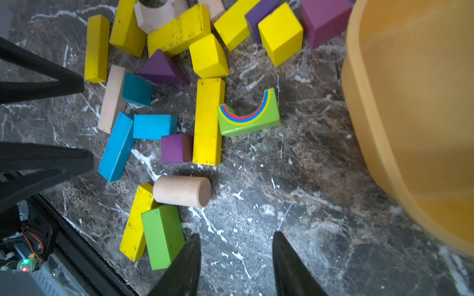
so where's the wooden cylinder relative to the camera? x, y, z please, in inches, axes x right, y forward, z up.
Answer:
(-2.4, 7.0, -1.7)
